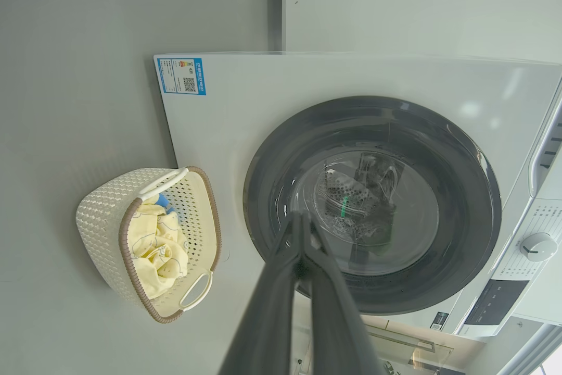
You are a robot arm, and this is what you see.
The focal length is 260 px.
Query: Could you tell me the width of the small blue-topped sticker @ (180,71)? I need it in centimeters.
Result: 6.1 cm.
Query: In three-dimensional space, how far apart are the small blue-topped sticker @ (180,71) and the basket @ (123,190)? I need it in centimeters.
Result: 23.7 cm.
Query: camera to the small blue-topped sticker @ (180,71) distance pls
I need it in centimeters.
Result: 46.7 cm.
